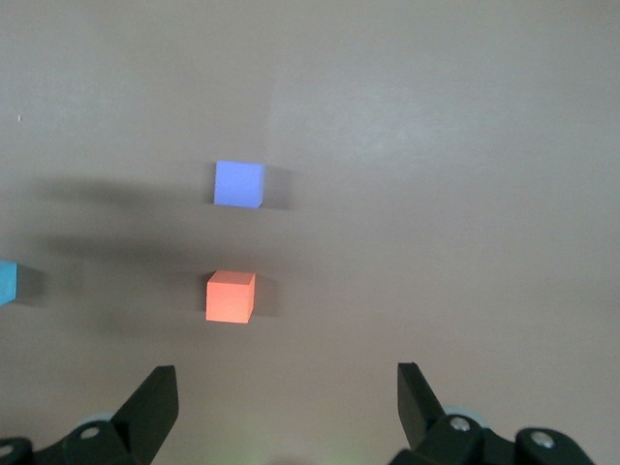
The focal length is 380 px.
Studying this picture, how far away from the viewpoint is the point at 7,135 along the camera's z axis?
0.564m

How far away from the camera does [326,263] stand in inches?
23.81

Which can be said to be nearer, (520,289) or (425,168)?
(425,168)

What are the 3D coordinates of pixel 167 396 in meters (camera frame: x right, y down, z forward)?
(-0.055, 0.061, 0.140)

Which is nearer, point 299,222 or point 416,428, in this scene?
point 416,428

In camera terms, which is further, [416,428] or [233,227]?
[233,227]

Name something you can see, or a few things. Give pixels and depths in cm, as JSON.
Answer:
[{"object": "orange block", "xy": [231, 297], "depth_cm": 55.1}, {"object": "purple block", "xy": [239, 183], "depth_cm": 51.4}, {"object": "blue block", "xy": [6, 281], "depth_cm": 59.0}]

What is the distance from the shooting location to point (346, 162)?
0.572 m

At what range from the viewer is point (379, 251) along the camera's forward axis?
0.601 m

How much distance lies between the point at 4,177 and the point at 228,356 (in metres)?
0.451

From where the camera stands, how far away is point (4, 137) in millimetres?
565

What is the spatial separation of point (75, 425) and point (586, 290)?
36.03 inches

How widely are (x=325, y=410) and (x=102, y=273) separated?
0.446 m

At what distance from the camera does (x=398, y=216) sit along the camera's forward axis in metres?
0.589

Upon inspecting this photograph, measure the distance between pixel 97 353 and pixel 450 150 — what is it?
2.203 feet

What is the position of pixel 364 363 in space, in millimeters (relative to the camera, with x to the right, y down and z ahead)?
(90, 222, 642)

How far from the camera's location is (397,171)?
1.886 ft

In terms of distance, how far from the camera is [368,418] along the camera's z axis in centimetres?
66.3
